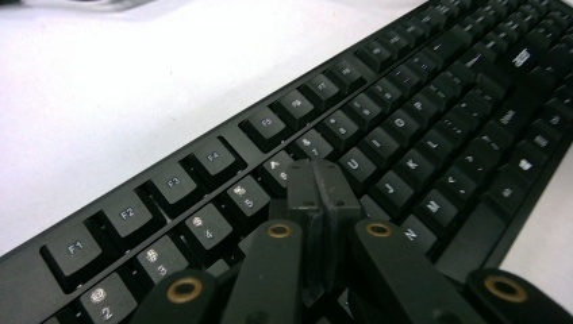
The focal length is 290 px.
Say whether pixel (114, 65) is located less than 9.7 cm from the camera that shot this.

No.

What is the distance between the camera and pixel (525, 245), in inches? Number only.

5.9

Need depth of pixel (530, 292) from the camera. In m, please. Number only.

0.052

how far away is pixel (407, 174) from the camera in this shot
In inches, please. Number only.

5.3

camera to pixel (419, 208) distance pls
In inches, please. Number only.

5.0

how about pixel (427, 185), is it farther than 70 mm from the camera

Yes.

